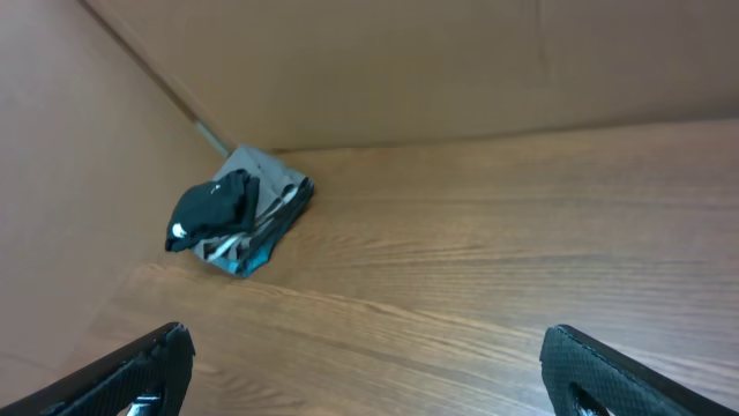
Judge whether the surface at column 101, row 244 lies more than 46 cm away from the camera. Write 1 for yes and 0 for no.
=> 1
Let me know the depth of the surface at column 73, row 128.
=> 84.6 cm
Which one is closer to the lens, the surface at column 90, row 32 or the surface at column 318, row 73, in this image?
=> the surface at column 318, row 73
Is the surface at column 39, row 396 nearer the camera than the surface at column 654, row 309, or is it the reverse?
=> the surface at column 39, row 396
Guess how far the surface at column 700, row 299 is from the lens.
=> 41.7 cm
Say how far the surface at column 73, row 128 is from the surface at column 700, row 299.
=> 116.4 cm
